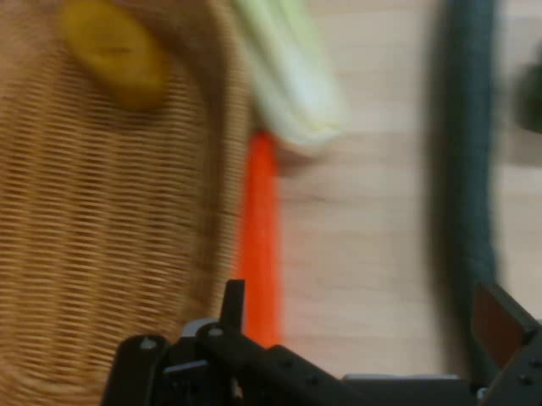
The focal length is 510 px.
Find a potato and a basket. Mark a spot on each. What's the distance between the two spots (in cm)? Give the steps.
Potato: pixel (115, 48), depth ≈ 36.5 cm
Basket: pixel (119, 200), depth ≈ 38.6 cm
Gap across the image ≈ 10.8 cm
Depth gap = 38.6 - 36.5 = 2.1 cm
Straight-line distance = √(gap across the image² + depth gap²) = √(10.8² + 2.1²) = 11.0 cm
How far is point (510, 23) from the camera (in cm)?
38.0
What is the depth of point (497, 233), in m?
0.35
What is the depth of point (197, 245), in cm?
36.9
